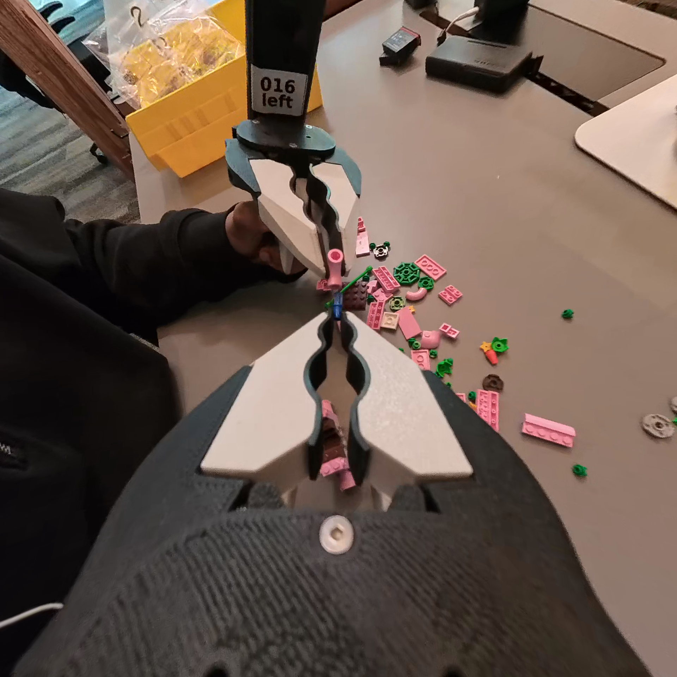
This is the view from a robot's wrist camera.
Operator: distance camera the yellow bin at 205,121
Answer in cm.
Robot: About 41.6 centimetres.
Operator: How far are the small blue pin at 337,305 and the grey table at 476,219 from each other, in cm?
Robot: About 25.2 centimetres.
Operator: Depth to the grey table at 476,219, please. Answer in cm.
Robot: About 31.3 centimetres.
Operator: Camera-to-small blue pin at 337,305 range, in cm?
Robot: About 14.8 centimetres.
